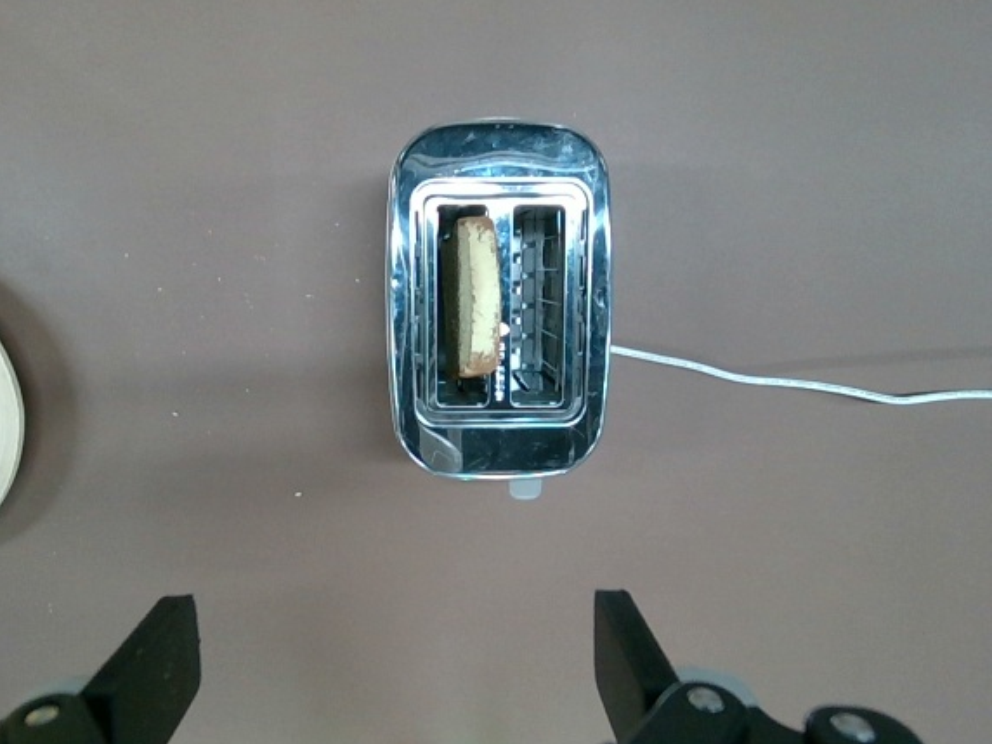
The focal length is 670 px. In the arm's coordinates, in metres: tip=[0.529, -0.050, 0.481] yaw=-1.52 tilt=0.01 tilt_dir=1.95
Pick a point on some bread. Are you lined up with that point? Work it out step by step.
Bread: at (477, 299)
Spot straight below the gripper: (427, 392)
Offset right in the image ~ 0.032 m
Offset up in the image ~ 0.066 m
Image right, in the arm's axes = (cos(yaw), sin(yaw)) = (cos(-1.52), sin(-1.52)) = (0.051, -0.999)
Image up, in the arm's axes = (-sin(yaw), cos(yaw)) = (0.999, 0.051)
Move = offset right * image right + offset up * image up = 0.032 * (0.051, -0.999) + 0.066 * (0.999, 0.051) = (0.068, -0.029) m
New position = tip + move = (0.529, -0.050) + (0.068, -0.029) = (0.597, -0.079) m
Distance to move = sqrt(0.068**2 + (-0.029)**2) = 0.074 m
Lined up (within 0.02 m)? 0.074 >= 0.02, so no
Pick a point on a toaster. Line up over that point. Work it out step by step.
Toaster: at (498, 169)
Spot straight below the gripper: (427, 392)
Offset right in the image ~ 0.049 m
Offset up in the image ~ 0.151 m
Image right, in the arm's axes = (cos(yaw), sin(yaw)) = (cos(-1.52), sin(-1.52)) = (0.051, -0.999)
Image up, in the arm's axes = (-sin(yaw), cos(yaw)) = (0.999, 0.051)
Move = offset right * image right + offset up * image up = 0.049 * (0.051, -0.999) + 0.151 * (0.999, 0.051) = (0.153, -0.041) m
New position = tip + move = (0.529, -0.050) + (0.153, -0.041) = (0.682, -0.091) m
Distance to move = sqrt(0.153**2 + (-0.041)**2) = 0.158 m
Already lined up (within 0.02 m)? 0.158 >= 0.02, so no
